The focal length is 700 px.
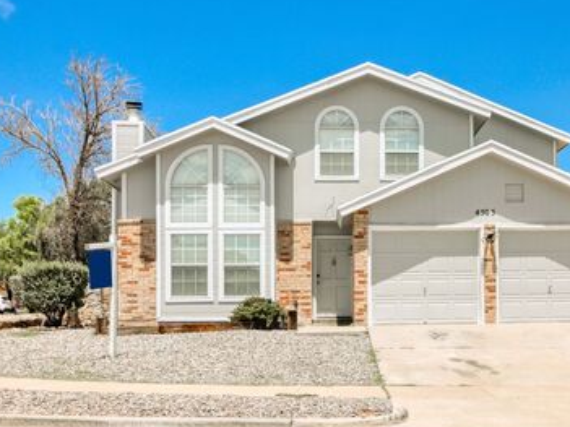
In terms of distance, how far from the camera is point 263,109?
61.9 feet

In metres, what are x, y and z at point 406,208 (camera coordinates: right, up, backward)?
(2.93, 0.11, -16.67)

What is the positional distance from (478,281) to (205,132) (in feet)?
25.7

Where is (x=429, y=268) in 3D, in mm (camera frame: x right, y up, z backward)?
(3450, -1318, -16509)

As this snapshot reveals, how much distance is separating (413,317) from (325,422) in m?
8.48

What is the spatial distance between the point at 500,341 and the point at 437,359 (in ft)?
6.93

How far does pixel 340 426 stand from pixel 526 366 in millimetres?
5645

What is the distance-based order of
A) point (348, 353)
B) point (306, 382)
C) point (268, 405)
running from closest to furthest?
point (268, 405), point (306, 382), point (348, 353)

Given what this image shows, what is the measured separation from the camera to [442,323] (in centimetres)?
1620

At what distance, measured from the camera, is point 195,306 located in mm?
17971

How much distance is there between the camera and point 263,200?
1826cm

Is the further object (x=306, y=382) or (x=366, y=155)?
(x=366, y=155)

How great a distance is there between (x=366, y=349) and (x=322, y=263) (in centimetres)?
550

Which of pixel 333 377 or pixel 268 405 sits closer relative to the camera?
pixel 268 405

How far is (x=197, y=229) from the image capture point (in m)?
18.2

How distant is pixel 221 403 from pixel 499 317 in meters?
9.18

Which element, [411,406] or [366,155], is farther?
[366,155]

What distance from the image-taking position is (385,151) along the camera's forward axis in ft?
62.4

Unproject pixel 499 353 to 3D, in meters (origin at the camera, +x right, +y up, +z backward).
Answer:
(4.16, -2.71, -13.35)

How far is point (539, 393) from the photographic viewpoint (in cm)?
1055

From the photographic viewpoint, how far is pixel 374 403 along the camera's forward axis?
9242 mm

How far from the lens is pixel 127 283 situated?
59.8 ft

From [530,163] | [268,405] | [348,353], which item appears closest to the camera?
[268,405]
